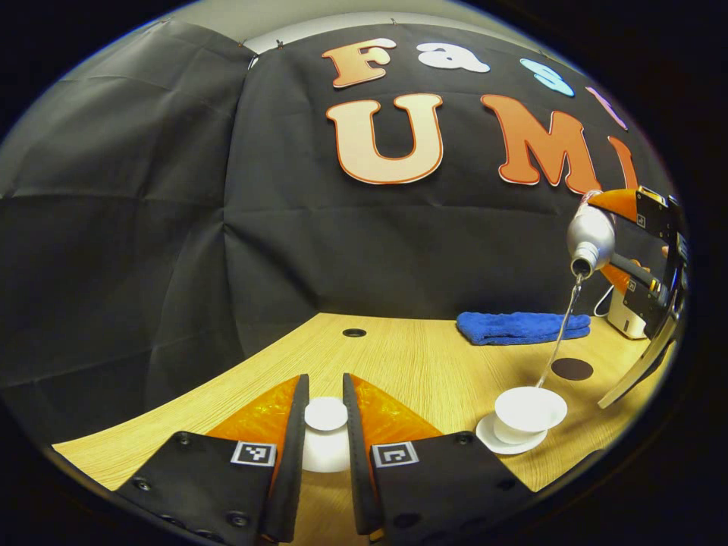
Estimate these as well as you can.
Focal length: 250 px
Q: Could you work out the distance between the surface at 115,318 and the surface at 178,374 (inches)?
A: 9.2 in
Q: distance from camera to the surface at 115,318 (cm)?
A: 27.0 cm
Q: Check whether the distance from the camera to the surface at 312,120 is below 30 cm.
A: Nope
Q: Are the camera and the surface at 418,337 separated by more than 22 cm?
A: Yep
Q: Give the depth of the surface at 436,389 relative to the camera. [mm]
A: 309 mm
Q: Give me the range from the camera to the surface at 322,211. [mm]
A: 621 mm
